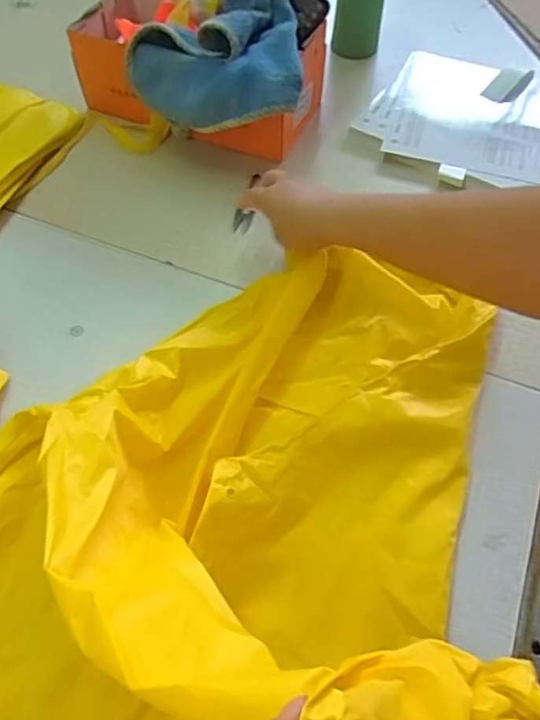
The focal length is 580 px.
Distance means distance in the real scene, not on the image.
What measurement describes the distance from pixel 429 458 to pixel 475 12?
0.883m

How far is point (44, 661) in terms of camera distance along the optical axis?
43.0 centimetres

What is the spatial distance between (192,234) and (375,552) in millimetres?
397

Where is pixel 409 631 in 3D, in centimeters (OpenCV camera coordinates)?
(9.9, 19.4, 43.6)

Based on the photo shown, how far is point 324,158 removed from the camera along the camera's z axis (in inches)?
28.97

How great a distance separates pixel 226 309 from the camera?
1.868 ft

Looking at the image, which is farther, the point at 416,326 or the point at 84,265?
the point at 84,265

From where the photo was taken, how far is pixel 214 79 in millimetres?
642

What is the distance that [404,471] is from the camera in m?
0.494

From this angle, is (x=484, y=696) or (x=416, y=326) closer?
(x=484, y=696)

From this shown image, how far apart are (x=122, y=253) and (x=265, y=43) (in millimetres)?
292

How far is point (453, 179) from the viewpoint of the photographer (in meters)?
0.716

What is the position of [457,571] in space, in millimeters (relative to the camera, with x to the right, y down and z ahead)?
(149, 167, 484)

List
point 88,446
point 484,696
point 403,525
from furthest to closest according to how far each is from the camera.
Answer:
point 403,525 > point 88,446 > point 484,696

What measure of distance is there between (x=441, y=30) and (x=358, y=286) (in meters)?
0.640

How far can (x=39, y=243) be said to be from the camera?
2.166 ft

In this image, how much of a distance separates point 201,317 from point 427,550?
28.5cm

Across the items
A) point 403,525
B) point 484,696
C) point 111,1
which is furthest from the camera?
point 111,1

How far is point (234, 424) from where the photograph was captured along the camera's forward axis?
51.2cm

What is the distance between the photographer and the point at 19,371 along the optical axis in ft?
1.872

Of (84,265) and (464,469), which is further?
(84,265)

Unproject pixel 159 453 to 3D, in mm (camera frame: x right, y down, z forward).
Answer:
(-94, 78, 492)

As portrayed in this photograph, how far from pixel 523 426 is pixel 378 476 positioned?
0.162 m
